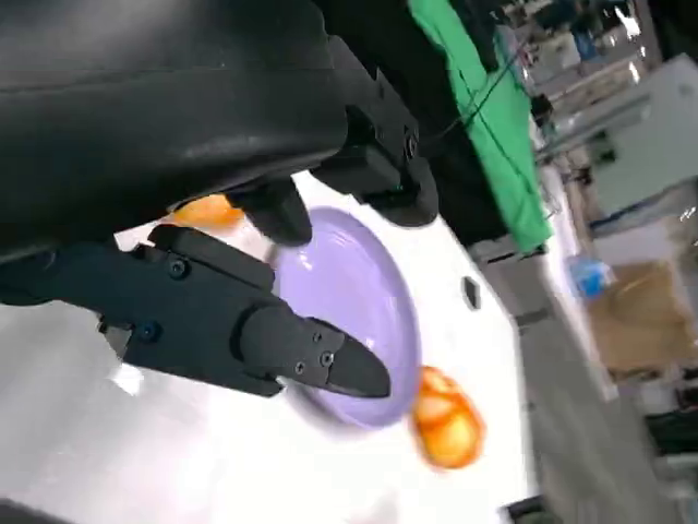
Prompt: Who's closer to the camera, the spot at pixel [80, 480] or the spot at pixel [534, 431]?
Response: The spot at pixel [80, 480].

Prompt: Range to the spot at pixel [450, 165]? In m, please. A rough figure will do.
Response: 0.82 meters.

Prompt: camera to the spot at pixel [219, 406] distance pls
In m, please. A rough figure will do.
Response: 0.27 meters.

Prompt: Is the spot at pixel [613, 226] nearer to the camera than the spot at pixel [413, 401], or the other way round?
Response: The spot at pixel [413, 401].

Prompt: How far is the spot at pixel [450, 165] to the spot at pixel [413, 401]? In m, please. A rough figure will do.
Response: 0.54 meters.

Prompt: From the camera, how far is the spot at pixel [51, 361]? In m, please. A rough figure will do.
Response: 0.20 meters.

